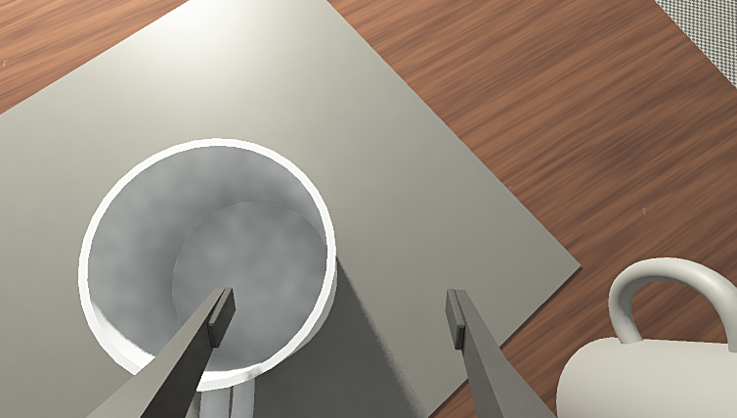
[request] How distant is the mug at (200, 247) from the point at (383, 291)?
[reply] 10.4 cm.
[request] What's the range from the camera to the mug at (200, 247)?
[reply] 23.2 cm.
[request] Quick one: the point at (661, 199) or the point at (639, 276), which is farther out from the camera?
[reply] The point at (661, 199).
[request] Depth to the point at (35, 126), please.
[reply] 24.7 cm.
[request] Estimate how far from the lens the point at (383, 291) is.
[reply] 23.6 cm.
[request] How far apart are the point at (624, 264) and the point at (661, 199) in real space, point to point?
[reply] 5.1 cm.
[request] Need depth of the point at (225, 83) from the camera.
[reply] 26.3 cm.
